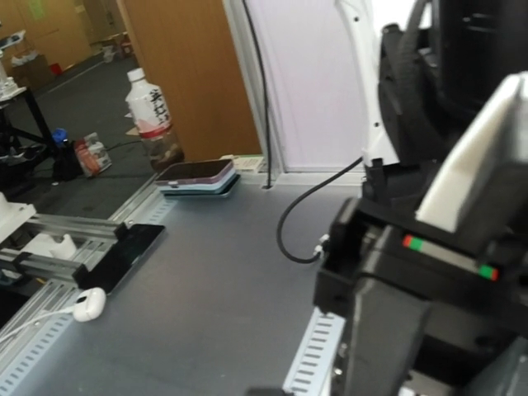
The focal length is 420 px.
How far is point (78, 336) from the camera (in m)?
0.532
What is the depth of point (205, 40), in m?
1.330
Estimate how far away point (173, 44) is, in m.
1.391
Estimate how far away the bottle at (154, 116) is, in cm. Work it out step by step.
Actual span ≈ 7.0 cm
Edges: (136, 124), (168, 112)
Span in the image = √((168 - 136)² + (124 - 112)²) = 34 px
Distance from the camera = focal length × actual span / span in the image = 420 × 7.0 / 34 = 86.5 cm
